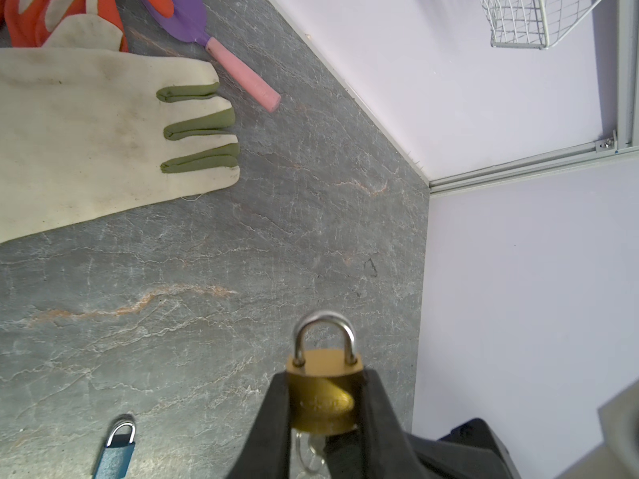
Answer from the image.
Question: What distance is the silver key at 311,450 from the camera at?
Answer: About 6.3 centimetres.

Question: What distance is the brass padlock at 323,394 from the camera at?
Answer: About 7.9 centimetres.

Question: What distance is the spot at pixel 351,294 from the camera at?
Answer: About 49.3 centimetres.

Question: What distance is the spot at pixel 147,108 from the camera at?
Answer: About 27.1 centimetres.

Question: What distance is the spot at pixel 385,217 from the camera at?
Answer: About 59.9 centimetres.

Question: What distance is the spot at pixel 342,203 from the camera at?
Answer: About 49.6 centimetres.

